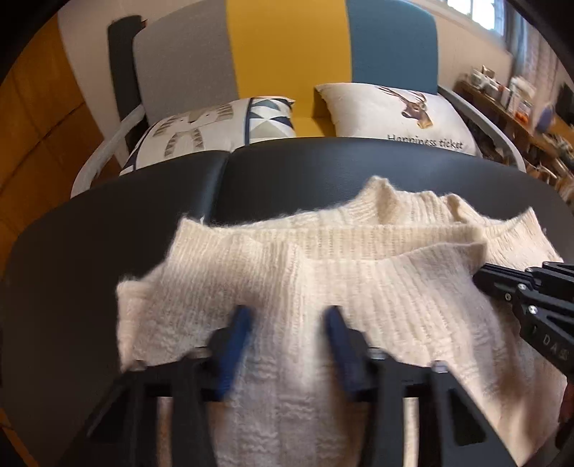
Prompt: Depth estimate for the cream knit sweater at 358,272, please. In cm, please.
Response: About 13.4 cm

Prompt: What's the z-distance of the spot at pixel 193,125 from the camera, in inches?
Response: About 18.8 in

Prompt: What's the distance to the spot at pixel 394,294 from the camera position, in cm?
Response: About 12.5 cm

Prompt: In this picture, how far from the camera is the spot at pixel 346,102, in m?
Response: About 0.496 m

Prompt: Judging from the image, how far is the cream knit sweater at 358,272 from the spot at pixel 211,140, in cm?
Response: About 47.2 cm

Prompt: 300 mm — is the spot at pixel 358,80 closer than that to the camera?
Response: No

